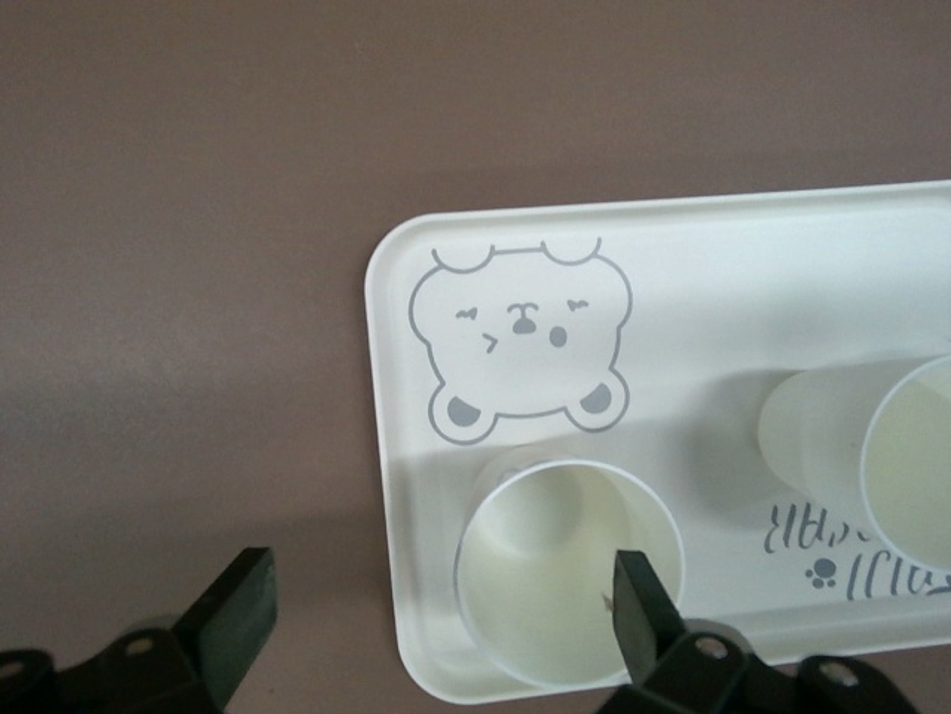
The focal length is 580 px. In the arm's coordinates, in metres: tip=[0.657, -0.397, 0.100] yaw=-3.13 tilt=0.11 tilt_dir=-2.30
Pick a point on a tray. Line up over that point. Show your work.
Tray: pixel (672, 311)
Where the gripper would land: (441, 497)
Offset right in the image ≈ 0.110 m
Offset up in the image ≈ 0.085 m
Image right, in the arm's axes = (cos(yaw), sin(yaw)) = (cos(-3.13), sin(-3.13)) = (-1.000, -0.012)
Image up, in the arm's axes = (-sin(yaw), cos(yaw)) = (0.012, -1.000)
Move = offset right × image right + offset up × image up = 0.110 × (-1.000, -0.012) + 0.085 × (0.012, -1.000) = (-0.109, -0.086) m
Target = tip + move = (0.657, -0.397) + (-0.109, -0.086) = (0.548, -0.483) m
Length of the move = √((-0.109)² + (-0.086)²) = 0.139 m
Already lined up (within 0.02 m)? 0.139 ≥ 0.02, so no
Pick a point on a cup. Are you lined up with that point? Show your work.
Cup: pixel (856, 438)
Where the gripper would land: (441, 497)
Offset right in the image ≈ 0.142 m
Offset up in the image ≈ 0.034 m
Image right, in the arm's axes = (cos(yaw), sin(yaw)) = (cos(-3.13), sin(-3.13)) = (-1.000, -0.012)
Image up, in the arm's axes = (-sin(yaw), cos(yaw)) = (0.012, -1.000)
Move = offset right × image right + offset up × image up = 0.142 × (-1.000, -0.012) + 0.034 × (0.012, -1.000) = (-0.142, -0.036) m
Target = tip + move = (0.657, -0.397) + (-0.142, -0.036) = (0.515, -0.433) m
Length of the move = √((-0.142)² + (-0.036)²) = 0.146 m
Lined up (within 0.02 m)? 0.146 ≥ 0.02, so no
